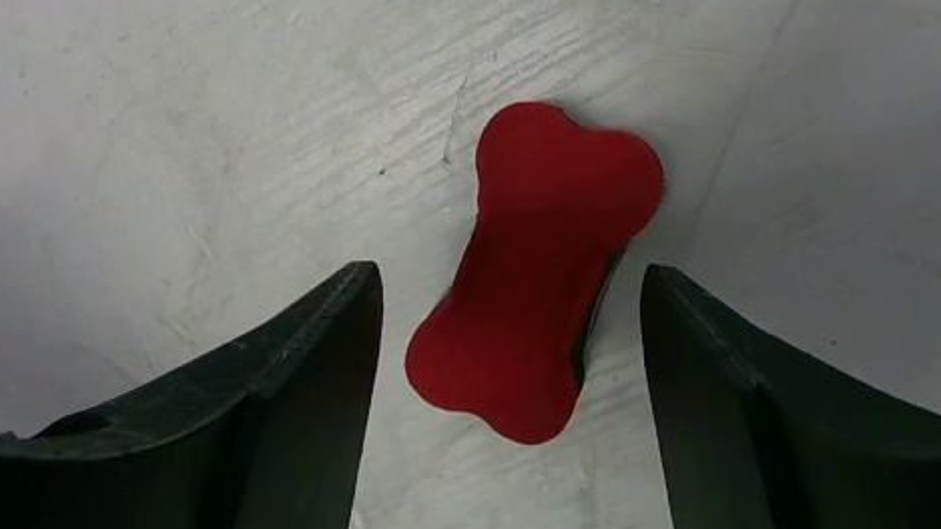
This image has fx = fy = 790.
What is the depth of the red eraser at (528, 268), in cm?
16.7
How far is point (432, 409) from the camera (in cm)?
19.6
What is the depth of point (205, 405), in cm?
8.0
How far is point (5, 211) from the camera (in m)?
0.22
